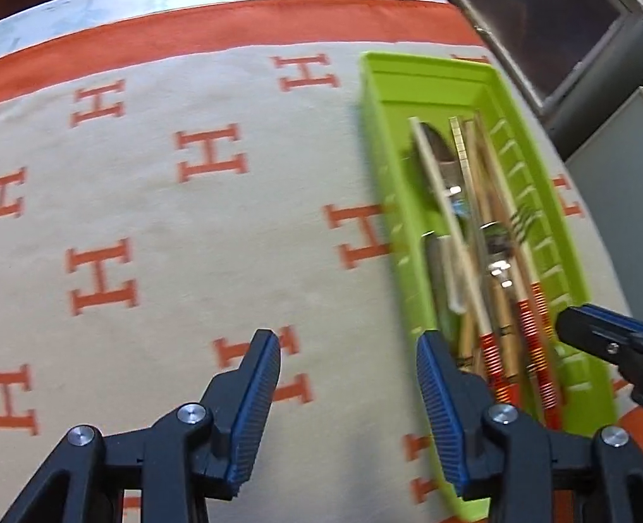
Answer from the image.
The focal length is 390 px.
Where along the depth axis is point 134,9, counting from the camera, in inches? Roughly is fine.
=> It's 12 in away.
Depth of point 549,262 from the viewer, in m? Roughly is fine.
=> Maybe 0.23 m.
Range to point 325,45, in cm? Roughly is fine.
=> Approximately 31 cm.
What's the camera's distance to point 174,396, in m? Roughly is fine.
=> Around 0.20 m.
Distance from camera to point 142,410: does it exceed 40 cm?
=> No
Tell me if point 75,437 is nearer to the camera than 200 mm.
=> Yes
